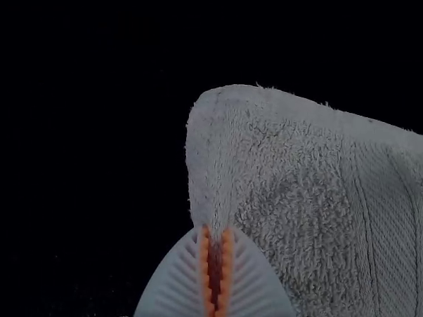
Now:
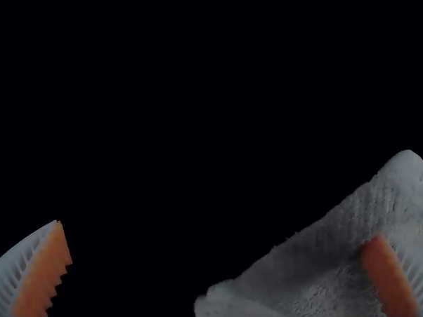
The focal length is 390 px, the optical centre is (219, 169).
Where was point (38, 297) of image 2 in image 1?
on the gripper
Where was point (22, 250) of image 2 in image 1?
on the gripper
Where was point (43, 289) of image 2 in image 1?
on the gripper
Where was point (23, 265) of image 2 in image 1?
on the gripper
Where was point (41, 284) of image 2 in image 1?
on the gripper
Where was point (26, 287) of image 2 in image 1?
on the gripper
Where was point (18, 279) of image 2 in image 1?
on the gripper
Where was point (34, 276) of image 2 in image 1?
on the gripper
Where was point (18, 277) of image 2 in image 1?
on the gripper
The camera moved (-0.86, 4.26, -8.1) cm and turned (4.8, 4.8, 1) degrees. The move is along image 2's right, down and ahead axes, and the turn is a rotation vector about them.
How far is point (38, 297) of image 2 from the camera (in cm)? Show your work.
Match in image 1: it moves with the camera, so can't triangulate
Depth: about 10.0 cm
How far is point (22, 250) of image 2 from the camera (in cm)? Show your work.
Match in image 1: it moves with the camera, so can't triangulate
Depth: about 10.3 cm
